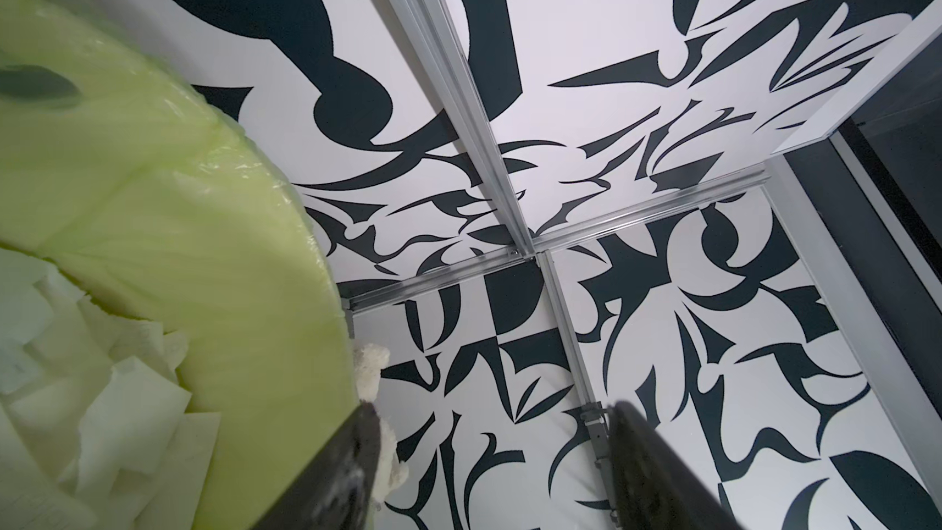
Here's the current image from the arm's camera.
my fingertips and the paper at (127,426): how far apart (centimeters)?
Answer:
21.0 cm
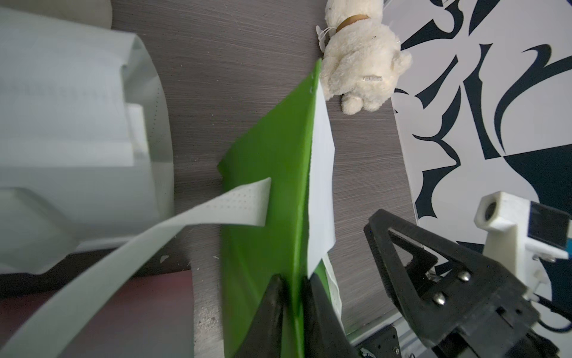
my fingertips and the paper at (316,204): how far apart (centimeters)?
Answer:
3.8 cm
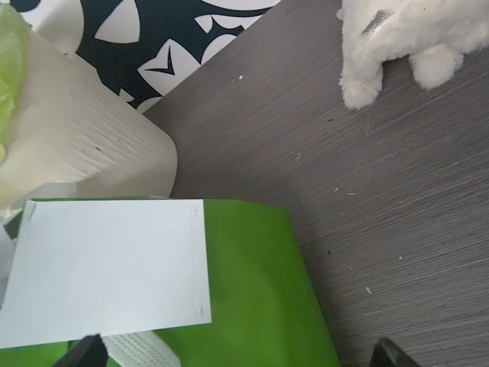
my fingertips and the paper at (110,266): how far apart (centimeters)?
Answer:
13.3 cm
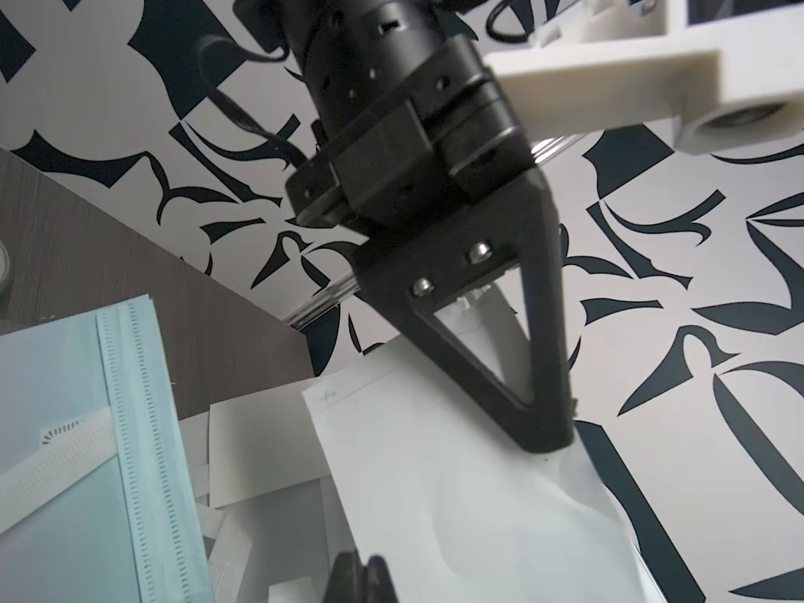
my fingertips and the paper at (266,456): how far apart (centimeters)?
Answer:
28.2 cm
